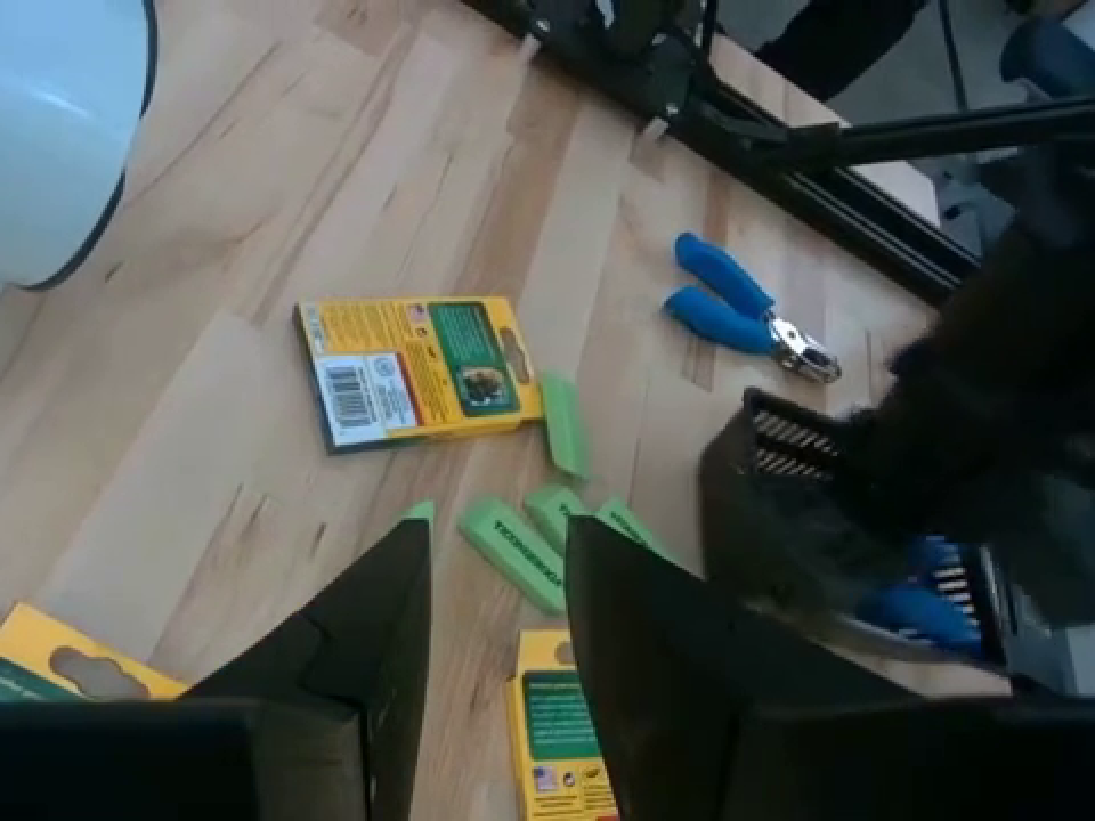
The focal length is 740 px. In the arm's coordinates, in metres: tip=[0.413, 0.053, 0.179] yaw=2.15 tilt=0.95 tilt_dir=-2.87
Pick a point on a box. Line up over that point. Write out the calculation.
Box: pixel (420, 366)
Where the gripper would land: (261, 729)
Gap right in the picture: about 0.052 m
Gap up in the picture: about 0.160 m
Picture right, in the arm's axes = (cos(yaw), sin(yaw)) = (cos(2.15), sin(2.15)) = (-0.547, 0.837)
Picture up, in the arm's axes = (-sin(yaw), cos(yaw)) = (-0.837, -0.547)
Move = gap right * picture right + gap up * picture up = 0.052 * (-0.547, 0.837) + 0.160 * (-0.837, -0.547) = (-0.162, -0.044) m
New position = tip + move = (0.413, 0.053) + (-0.162, -0.044) = (0.251, 0.009) m
Distance to move = sqrt((-0.162)^2 + (-0.044)^2) = 0.168 m
Lined up before the move (within 0.02 m)? 0.168 >= 0.02, so no
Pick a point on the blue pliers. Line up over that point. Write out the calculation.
Blue pliers: pixel (740, 322)
Where the gripper would land: (261, 729)
Gap right in the picture: about 0.259 m
Gap up in the picture: about 0.244 m
Picture right, in the arm's axes = (cos(yaw), sin(yaw)) = (cos(2.15), sin(2.15)) = (-0.547, 0.837)
Picture up, in the arm's axes = (-sin(yaw), cos(yaw)) = (-0.837, -0.547)
Move = gap right * picture right + gap up * picture up = 0.259 * (-0.547, 0.837) + 0.244 * (-0.837, -0.547) = (-0.346, 0.083) m
New position = tip + move = (0.413, 0.053) + (-0.346, 0.083) = (0.067, 0.136) m
Distance to move = sqrt((-0.346)^2 + 0.083^2) = 0.356 m
Lined up before the move (within 0.02 m)? 0.356 >= 0.02, so no
